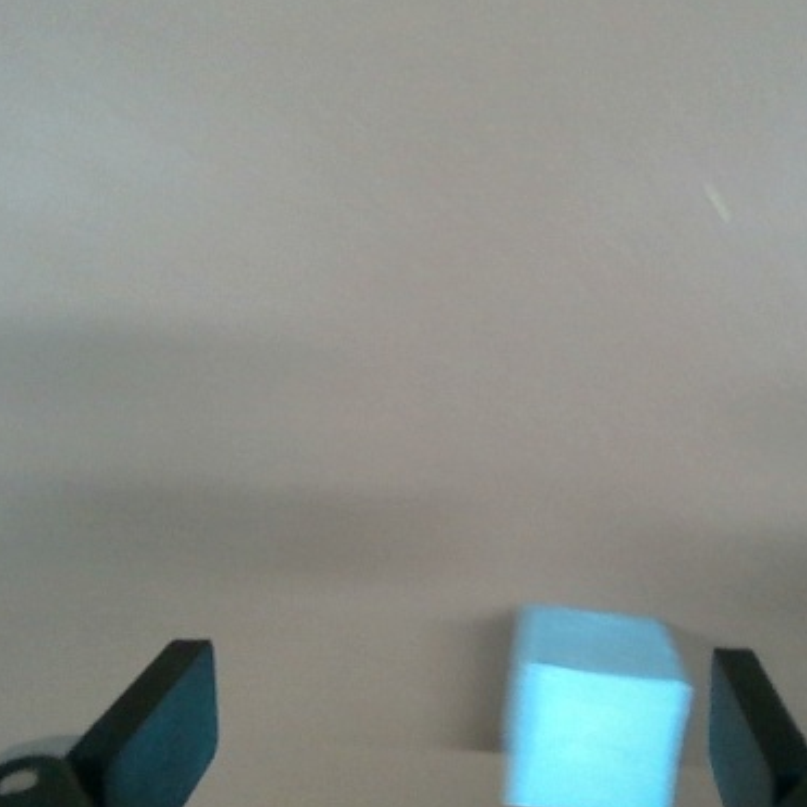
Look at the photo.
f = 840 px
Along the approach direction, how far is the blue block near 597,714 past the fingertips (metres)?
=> 0.149 metres
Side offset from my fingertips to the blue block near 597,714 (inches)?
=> 1.6 inches right
